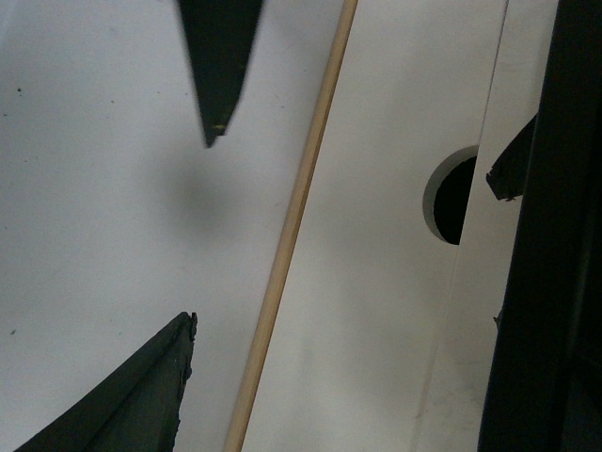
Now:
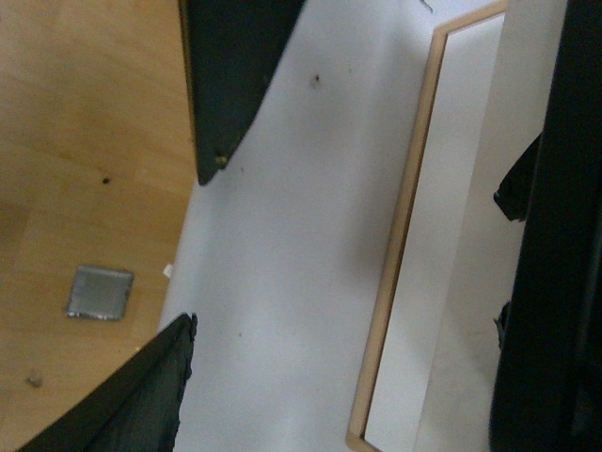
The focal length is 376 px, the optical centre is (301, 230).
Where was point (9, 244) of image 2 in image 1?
out of view
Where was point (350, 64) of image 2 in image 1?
out of view
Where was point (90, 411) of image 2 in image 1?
on the gripper
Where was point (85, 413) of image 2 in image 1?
on the gripper
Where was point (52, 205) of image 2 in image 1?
out of view
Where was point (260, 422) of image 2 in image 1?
out of view
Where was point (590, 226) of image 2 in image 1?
on the gripper
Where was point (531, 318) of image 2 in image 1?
on the gripper
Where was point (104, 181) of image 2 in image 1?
hidden
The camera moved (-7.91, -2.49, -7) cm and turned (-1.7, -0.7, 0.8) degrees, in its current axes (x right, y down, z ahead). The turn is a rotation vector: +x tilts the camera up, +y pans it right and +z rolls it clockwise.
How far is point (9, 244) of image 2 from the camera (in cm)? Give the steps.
Same point in image 1: out of view, so can't triangulate
Depth by eye ≈ 74.8 cm
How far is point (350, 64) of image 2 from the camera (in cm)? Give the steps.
Same point in image 1: out of view, so can't triangulate
Depth by eye ≈ 27.5 cm
